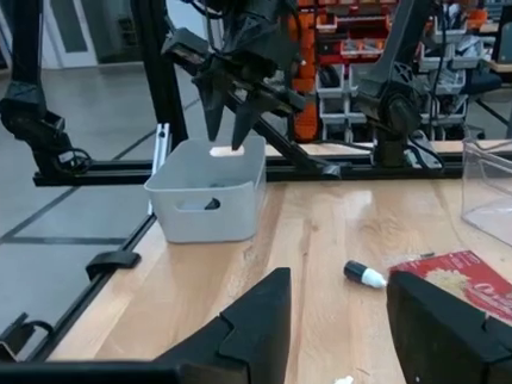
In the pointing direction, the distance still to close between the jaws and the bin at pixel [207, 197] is 35 cm.
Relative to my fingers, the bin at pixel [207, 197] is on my left.
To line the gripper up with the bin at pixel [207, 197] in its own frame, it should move 12 cm to the left and 9 cm down.
